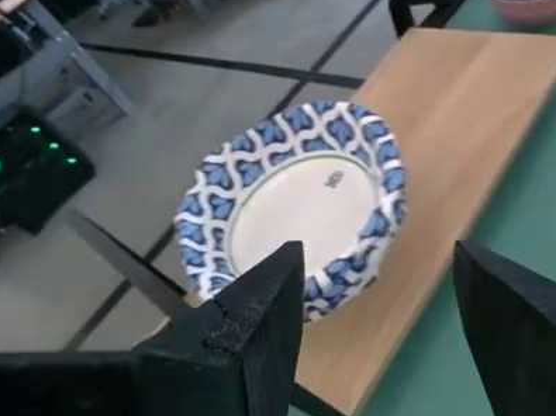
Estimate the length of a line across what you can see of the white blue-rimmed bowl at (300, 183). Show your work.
True span ≈ 16.5 cm
Edges: (189, 276), (398, 160)
Span in the image = √((398 − 189)² + (276 − 160)²) = 239 px
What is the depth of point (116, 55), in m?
3.850
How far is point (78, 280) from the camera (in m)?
2.015
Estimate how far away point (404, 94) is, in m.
0.485
